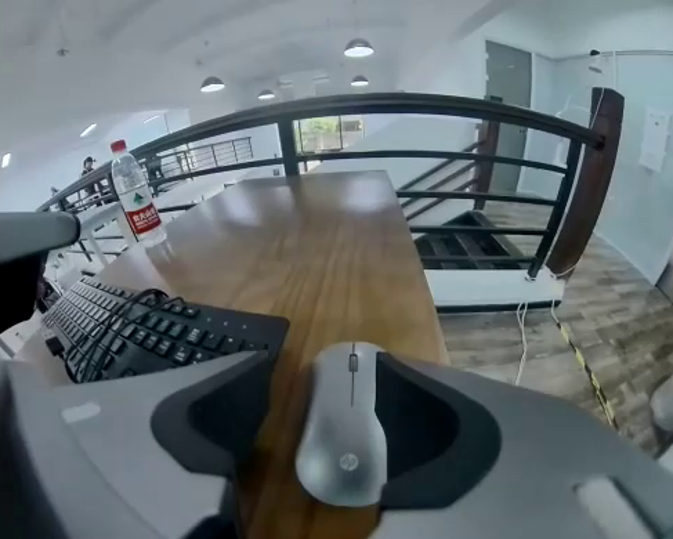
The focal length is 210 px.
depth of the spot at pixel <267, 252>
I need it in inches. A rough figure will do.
12 in.
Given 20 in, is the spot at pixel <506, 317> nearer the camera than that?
No.
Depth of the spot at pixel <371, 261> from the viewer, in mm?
271 mm.
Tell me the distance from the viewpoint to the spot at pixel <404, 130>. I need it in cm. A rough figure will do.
182 cm.
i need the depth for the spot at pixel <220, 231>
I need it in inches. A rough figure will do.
15 in.
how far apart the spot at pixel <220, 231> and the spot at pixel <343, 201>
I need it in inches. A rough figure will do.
11 in.
